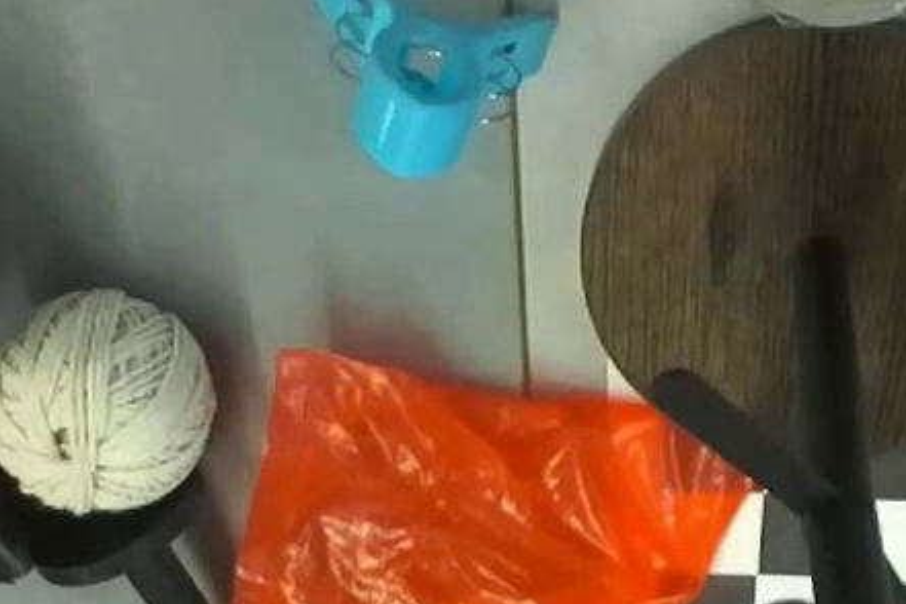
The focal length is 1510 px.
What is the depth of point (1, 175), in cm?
55.9
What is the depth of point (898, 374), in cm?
56.8
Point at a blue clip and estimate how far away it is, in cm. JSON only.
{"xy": [418, 111], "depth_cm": 41.4}
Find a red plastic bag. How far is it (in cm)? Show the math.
Position in the image: (463, 502)
Edges: (251, 513), (700, 586)
Size in the image = sqrt((700 - 251)**2 + (586 - 513)**2) = 455 px
True size ~ 18.4 cm
Depth = focal length * true size / size in the image = 1510 * 18.4 / 455 = 61.1 cm
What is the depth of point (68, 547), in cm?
57.4
